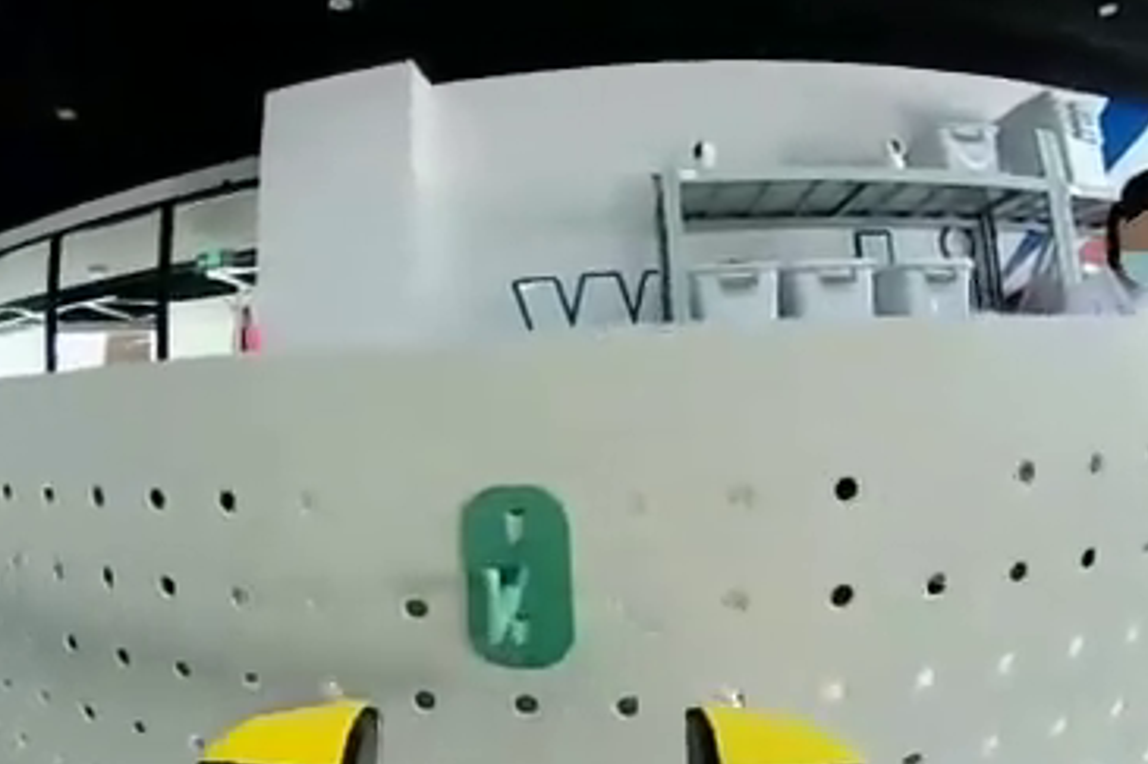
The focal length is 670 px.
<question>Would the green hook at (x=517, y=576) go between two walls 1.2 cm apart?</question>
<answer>no</answer>
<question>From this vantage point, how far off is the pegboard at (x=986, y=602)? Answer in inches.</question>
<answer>The pegboard at (x=986, y=602) sits about 5.2 in away.</answer>
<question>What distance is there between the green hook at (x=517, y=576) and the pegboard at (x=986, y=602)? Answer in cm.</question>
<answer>Roughly 11.9 cm in a straight line.</answer>
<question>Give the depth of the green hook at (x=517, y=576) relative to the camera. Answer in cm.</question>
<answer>It's 14.9 cm away.</answer>
